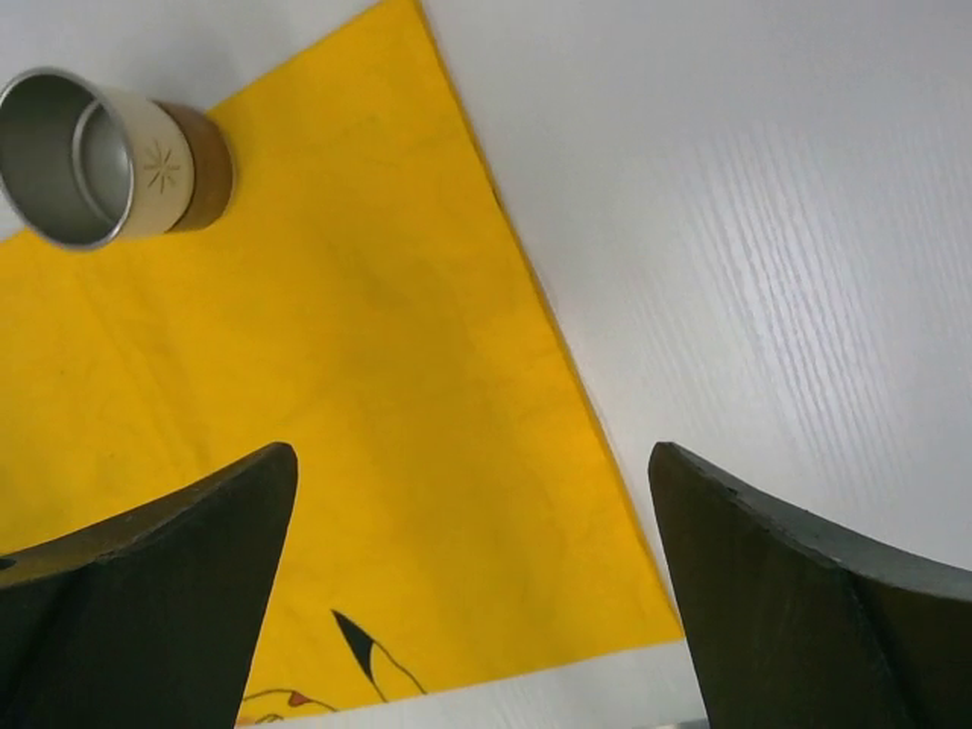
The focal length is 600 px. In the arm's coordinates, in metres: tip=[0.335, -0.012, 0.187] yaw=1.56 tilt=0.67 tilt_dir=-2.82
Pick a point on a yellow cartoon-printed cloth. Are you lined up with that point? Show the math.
Yellow cartoon-printed cloth: pixel (350, 410)
Going straight down, the gripper lands at: (558, 328)
Gap right in the picture ≈ -0.122 m
Gap up in the picture ≈ -0.056 m
Picture right, in the arm's axes = (cos(yaw), sin(yaw)) = (cos(1.56), sin(1.56)) = (0.011, 1.000)
Picture up, in the arm's axes = (-sin(yaw), cos(yaw)) = (-1.000, 0.011)
Move = gap right · picture right + gap up · picture up = -0.122 · (0.011, 1.000) + (-0.056) · (-1.000, 0.011) = (0.055, -0.123) m
New position = tip + move = (0.335, -0.012) + (0.055, -0.123) = (0.390, -0.135) m
Distance to move = √(0.055² + (-0.123)²) = 0.135 m
Lined up (within 0.02 m)? 0.135 ≥ 0.02, so no
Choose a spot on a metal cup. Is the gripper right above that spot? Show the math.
Metal cup: pixel (107, 155)
Going straight down, the gripper lands at: (558, 328)
Gap right in the picture ≈ -0.236 m
Gap up in the picture ≈ 0.086 m
Picture right, in the arm's axes = (cos(yaw), sin(yaw)) = (cos(1.56), sin(1.56)) = (0.011, 1.000)
Picture up, in the arm's axes = (-sin(yaw), cos(yaw)) = (-1.000, 0.011)
Move = gap right · picture right + gap up · picture up = -0.236 · (0.011, 1.000) + 0.086 · (-1.000, 0.011) = (-0.089, -0.235) m
New position = tip + move = (0.335, -0.012) + (-0.089, -0.235) = (0.246, -0.247) m
Distance to move = √((-0.089)² + (-0.235)²) = 0.251 m
Lined up (within 0.02 m)? 0.251 ≥ 0.02, so no
